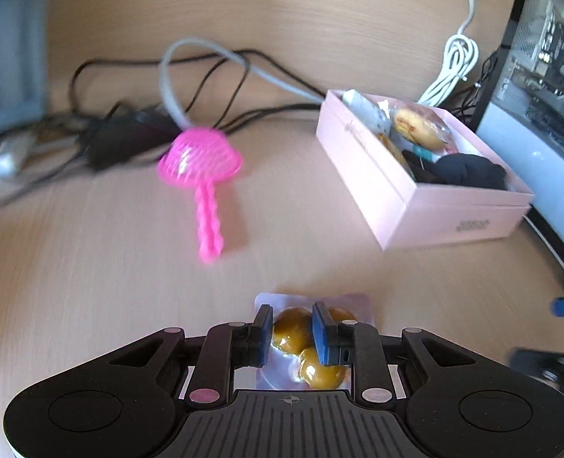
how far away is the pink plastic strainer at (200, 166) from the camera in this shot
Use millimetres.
253
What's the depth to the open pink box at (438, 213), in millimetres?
216
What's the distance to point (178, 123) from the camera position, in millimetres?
269
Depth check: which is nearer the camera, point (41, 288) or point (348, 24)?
point (41, 288)
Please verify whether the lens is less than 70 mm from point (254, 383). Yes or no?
no
